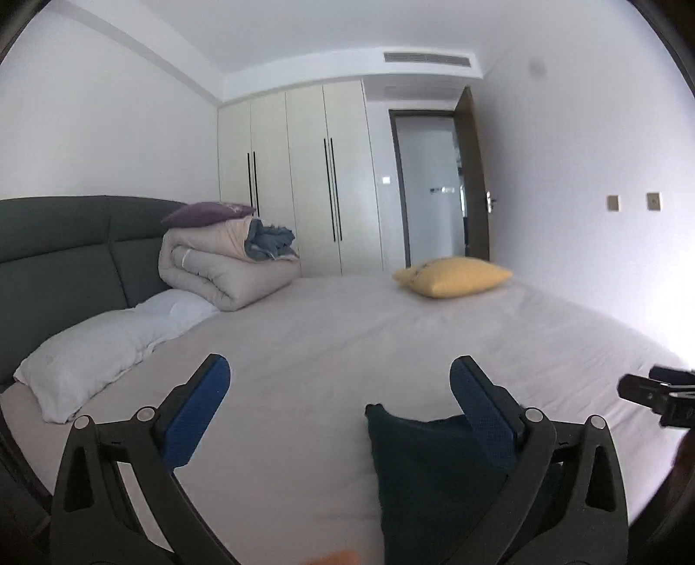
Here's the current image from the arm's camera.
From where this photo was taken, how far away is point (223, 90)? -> 220 cm
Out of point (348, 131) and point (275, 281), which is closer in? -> point (275, 281)
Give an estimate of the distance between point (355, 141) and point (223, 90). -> 165 cm
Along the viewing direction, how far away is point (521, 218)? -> 180 cm
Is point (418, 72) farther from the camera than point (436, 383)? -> yep
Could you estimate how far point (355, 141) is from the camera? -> 232 cm
